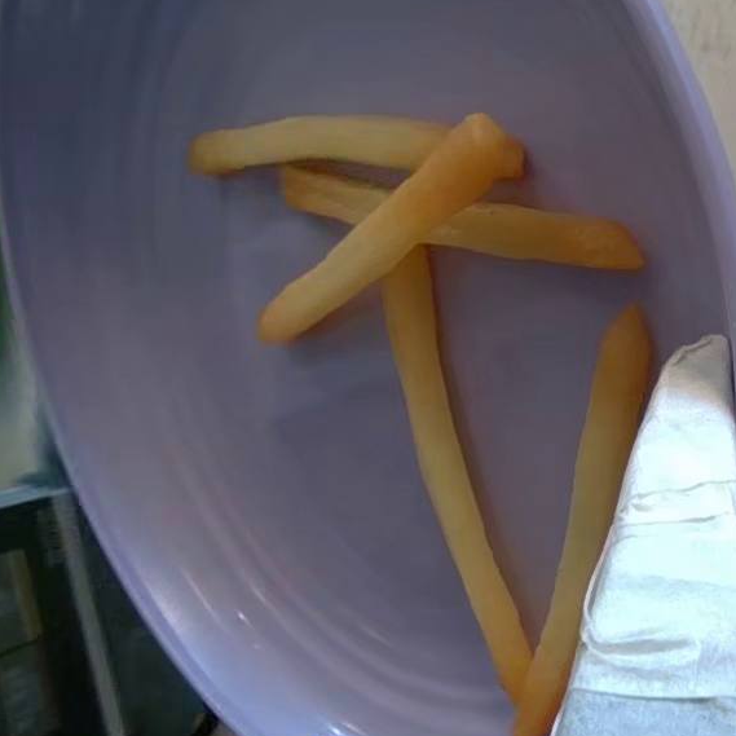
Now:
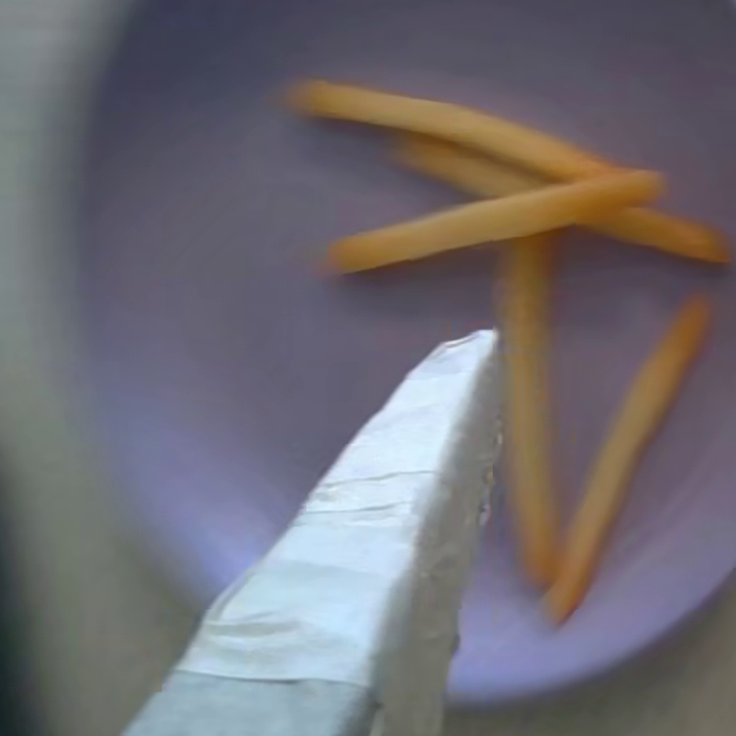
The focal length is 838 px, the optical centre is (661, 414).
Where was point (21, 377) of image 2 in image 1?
hidden
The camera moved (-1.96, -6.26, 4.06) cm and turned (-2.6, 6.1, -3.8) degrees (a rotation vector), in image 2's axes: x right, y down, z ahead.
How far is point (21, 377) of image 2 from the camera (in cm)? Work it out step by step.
Match in image 1: hidden, so can't triangulate
Depth ~ 24.9 cm
